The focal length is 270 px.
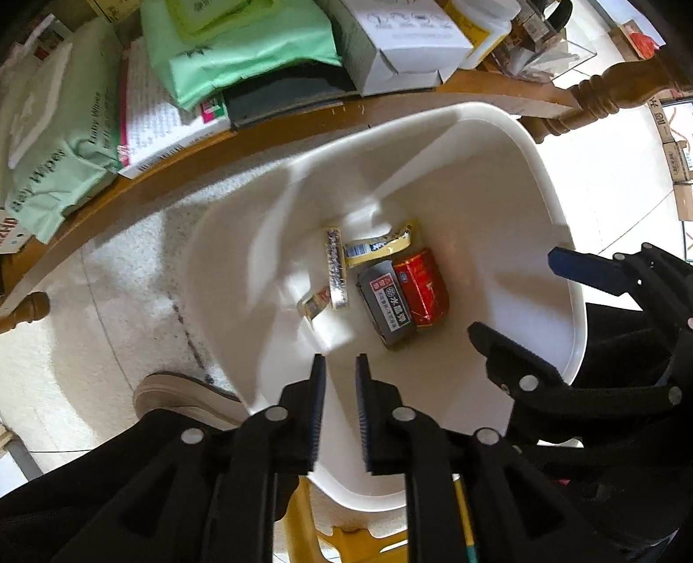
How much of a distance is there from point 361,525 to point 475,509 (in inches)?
23.55

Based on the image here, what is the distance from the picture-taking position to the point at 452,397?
0.703 feet

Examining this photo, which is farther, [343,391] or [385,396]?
[343,391]

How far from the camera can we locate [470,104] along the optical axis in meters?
0.118

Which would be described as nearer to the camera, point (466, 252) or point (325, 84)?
point (325, 84)

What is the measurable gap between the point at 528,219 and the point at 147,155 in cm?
26.3

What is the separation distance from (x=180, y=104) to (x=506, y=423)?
11.25 inches

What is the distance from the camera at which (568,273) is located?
0.395 feet

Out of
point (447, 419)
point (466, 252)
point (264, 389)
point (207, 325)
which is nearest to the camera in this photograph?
point (207, 325)

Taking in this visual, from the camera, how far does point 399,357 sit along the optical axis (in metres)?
0.321

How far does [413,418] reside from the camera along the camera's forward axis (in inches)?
2.69

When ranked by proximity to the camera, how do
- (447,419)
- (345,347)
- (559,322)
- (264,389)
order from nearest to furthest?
1. (264,389)
2. (559,322)
3. (447,419)
4. (345,347)

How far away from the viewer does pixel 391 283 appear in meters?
0.316

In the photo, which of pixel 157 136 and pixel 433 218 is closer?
pixel 157 136

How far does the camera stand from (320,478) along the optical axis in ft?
0.427

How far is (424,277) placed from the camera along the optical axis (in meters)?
0.307

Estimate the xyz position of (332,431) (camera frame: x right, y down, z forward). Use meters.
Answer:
(-0.010, 0.116, 0.190)

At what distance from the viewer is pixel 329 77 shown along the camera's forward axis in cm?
13.7

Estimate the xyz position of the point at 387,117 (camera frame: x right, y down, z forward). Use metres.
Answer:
(0.034, -0.136, 0.194)

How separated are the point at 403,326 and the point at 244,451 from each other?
0.287 metres

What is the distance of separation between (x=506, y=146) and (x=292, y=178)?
13.9 centimetres

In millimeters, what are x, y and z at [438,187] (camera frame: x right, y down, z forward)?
(88, -91, 241)

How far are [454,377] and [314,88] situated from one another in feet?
0.866
